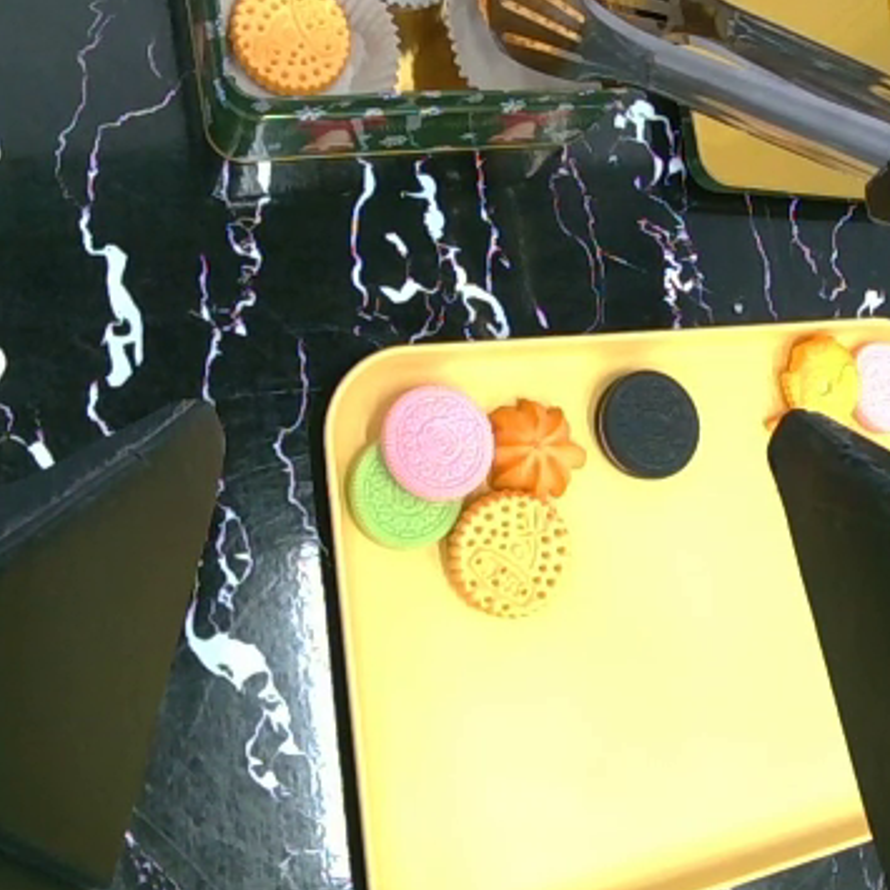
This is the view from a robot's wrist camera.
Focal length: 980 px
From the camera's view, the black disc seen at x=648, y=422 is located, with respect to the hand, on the right.
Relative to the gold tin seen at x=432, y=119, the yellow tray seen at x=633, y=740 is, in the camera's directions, 7.9 centimeters to the right, 24.6 centimeters down and 0.2 centimeters forward.
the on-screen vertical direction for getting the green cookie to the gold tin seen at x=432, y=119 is up
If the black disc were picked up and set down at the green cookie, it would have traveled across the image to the left.
